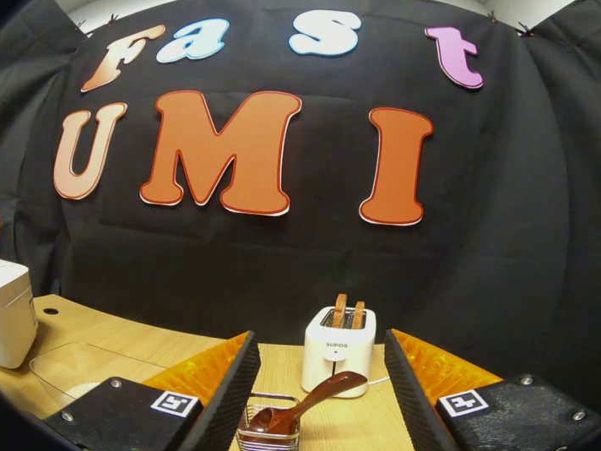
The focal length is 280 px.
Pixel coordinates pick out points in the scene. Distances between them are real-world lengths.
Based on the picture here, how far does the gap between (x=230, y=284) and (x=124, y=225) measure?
0.308 metres

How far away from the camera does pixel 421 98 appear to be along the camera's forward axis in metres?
0.571

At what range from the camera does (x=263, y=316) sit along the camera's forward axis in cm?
59.6

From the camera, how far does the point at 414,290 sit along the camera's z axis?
0.595 meters

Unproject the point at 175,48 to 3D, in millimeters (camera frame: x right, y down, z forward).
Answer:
(-374, -563, 557)

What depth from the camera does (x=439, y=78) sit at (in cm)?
57.2

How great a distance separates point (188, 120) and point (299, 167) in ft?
0.955

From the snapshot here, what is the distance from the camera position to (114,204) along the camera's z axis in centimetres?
55.5

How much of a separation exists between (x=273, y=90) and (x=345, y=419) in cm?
75.0

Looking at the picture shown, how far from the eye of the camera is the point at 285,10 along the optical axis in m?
0.576

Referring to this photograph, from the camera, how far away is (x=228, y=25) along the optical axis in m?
0.568

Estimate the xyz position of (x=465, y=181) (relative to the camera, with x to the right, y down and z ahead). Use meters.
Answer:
(0.408, -0.122, 0.577)

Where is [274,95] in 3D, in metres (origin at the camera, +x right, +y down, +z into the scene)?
(-0.063, -0.332, 0.552)

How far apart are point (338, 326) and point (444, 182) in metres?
0.440

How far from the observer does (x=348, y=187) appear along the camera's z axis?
22.38 inches

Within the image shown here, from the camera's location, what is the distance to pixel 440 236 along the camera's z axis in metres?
0.581

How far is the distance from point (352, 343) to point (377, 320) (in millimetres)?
258

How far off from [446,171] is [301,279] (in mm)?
450
